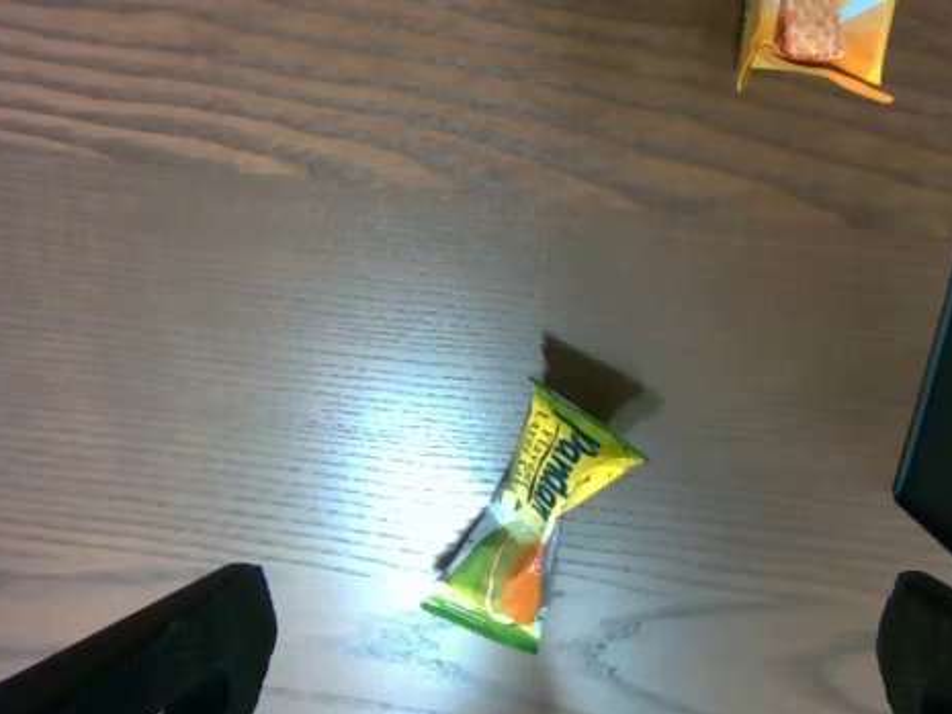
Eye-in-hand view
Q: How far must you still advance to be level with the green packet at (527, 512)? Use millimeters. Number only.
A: 148
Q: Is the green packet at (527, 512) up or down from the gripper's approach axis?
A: down
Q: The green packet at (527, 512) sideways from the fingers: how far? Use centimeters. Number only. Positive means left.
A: 1.8
